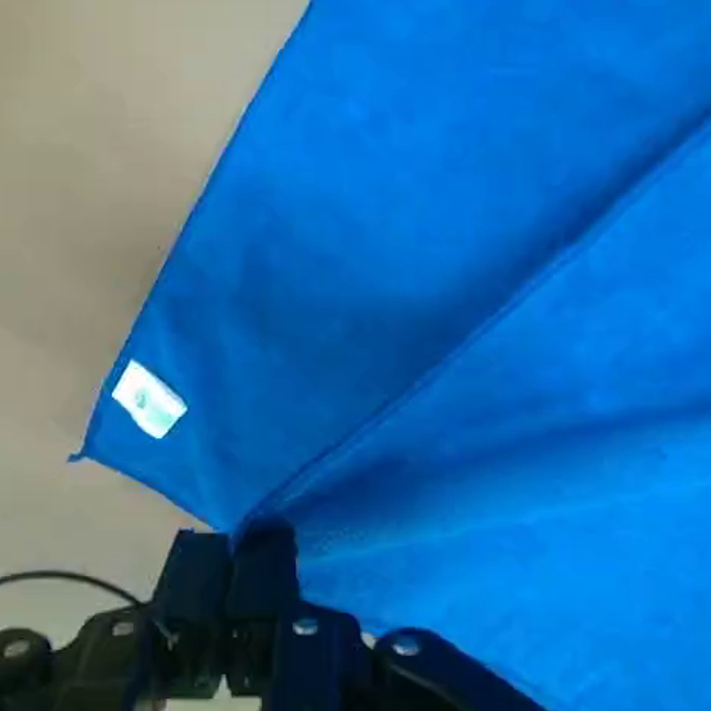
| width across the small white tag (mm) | 33 |
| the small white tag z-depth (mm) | 280 |
